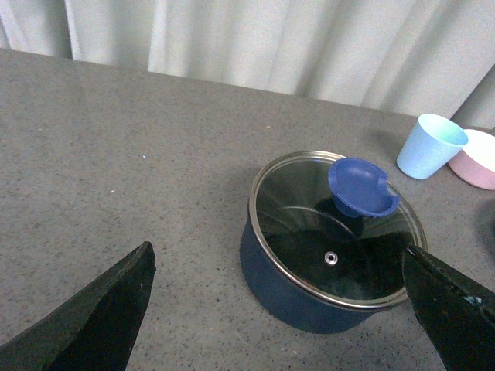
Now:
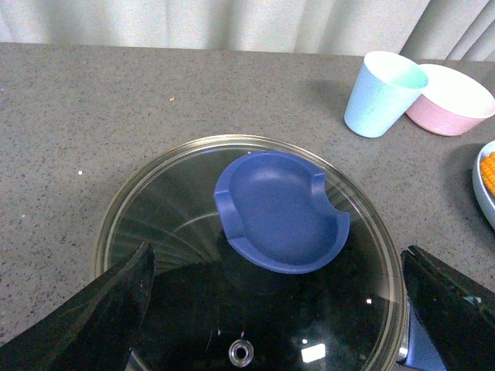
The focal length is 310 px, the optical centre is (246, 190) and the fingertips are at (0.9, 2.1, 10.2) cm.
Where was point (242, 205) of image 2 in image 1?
[340, 182]
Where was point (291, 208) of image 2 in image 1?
[366, 188]
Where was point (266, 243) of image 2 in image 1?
[352, 199]
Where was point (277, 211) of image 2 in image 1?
[359, 188]
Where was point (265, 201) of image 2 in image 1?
[352, 182]
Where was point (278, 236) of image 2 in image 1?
[359, 198]
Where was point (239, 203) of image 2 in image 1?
[339, 180]
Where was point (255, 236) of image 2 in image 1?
[347, 195]
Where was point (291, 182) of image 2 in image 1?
[367, 176]
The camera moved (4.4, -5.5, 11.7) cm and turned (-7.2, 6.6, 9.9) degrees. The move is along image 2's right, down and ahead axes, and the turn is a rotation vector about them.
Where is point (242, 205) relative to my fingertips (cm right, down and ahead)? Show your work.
In image 1: (340, 182)
Lens distortion: small
With the camera's turn undone = (340, 182) rotated by (7.2, -6.6, -9.9) degrees = (297, 131)
Shift in y = 131 - 205 = -74 px
Pixels from centre = 131 - 190 = -59 px
Depth = (focal length * move down - pixels from centre * move ahead) / shift = (310 * (-5.5) - (-59) * 11.7) / (-74) = (-1705 - (-690.3)) / (-74) = -1014.7 / (-74) = 13.7 cm
Right of the camera = (x - centre x) * depth / focal length = (242 - 246) * 13.7 / 310 = -0.2 cm
Down from the camera = (y - centre y) * depth / focal length = (205 - 190) * 13.7 / 310 = 0.7 cm
From the fingertips = (right, down, depth) - fingertips = (-0.2, 0.7, 13.7) - (0.9, 2.1, 10.2) = (-1.1, -1.4, 3.5) cm
Between the fingers? no
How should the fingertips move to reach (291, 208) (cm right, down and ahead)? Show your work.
In image 1: (366, 188)
Lens distortion: small
With the camera's turn undone = (366, 188) rotated by (7.2, -6.6, -9.9) degrees = (323, 133)
Shift in y = 133 - 208 = -75 px
Pixels from centre = 133 - 190 = -57 px
Depth = (focal length * move down - pixels from centre * move ahead) / shift = (310 * (-5.5) - (-57) * 11.7) / (-75) = (-1705 - (-666.9)) / (-75) = -1038.1 / (-75) = 13.8 cm
Right of the camera = (x - centre x) * depth / focal length = (291 - 246) * 13.8 / 310 = 2.0 cm
Down from the camera = (y - centre y) * depth / focal length = (208 - 190) * 13.8 / 310 = 0.8 cm
From the fingertips = (right, down, depth) - fingertips = (2.0, 0.8, 13.8) - (0.9, 2.1, 10.2) = (1.1, -1.3, 3.6) cm
Between the fingers? no
